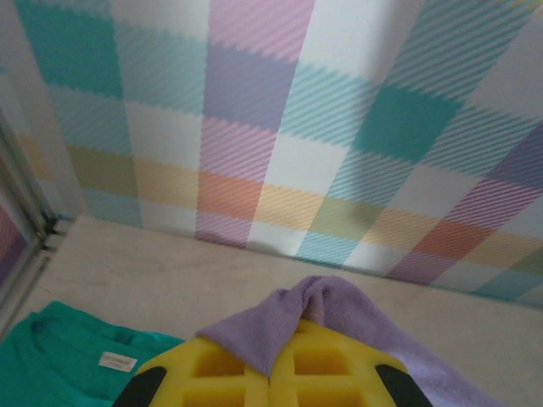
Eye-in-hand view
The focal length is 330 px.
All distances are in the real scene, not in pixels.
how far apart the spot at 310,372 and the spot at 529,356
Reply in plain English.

They're about 0.681 m apart.

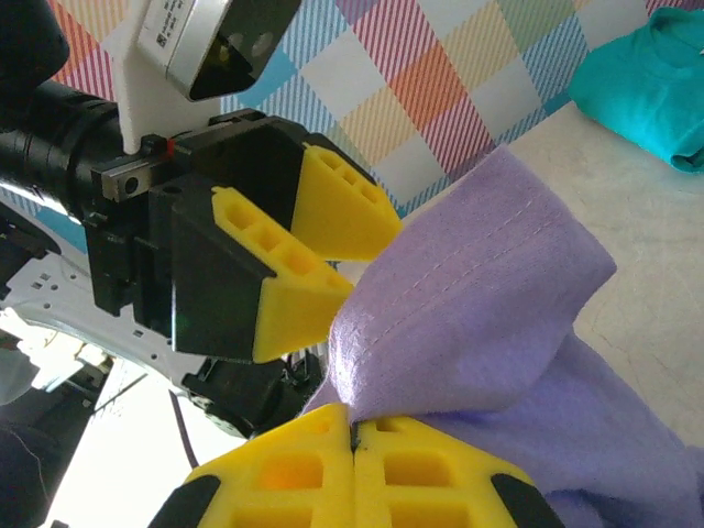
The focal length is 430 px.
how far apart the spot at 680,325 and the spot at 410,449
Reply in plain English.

They're about 0.340 m apart.

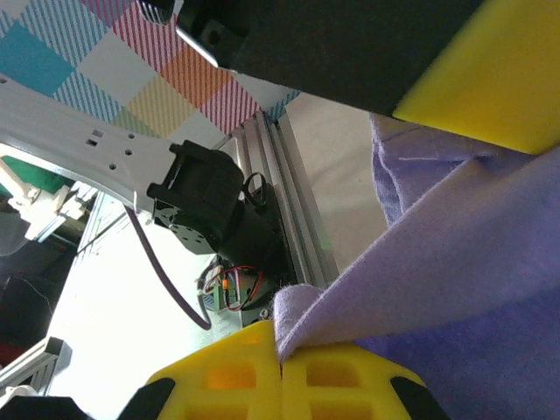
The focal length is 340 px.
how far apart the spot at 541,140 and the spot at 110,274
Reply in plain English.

They're about 0.699 m apart.

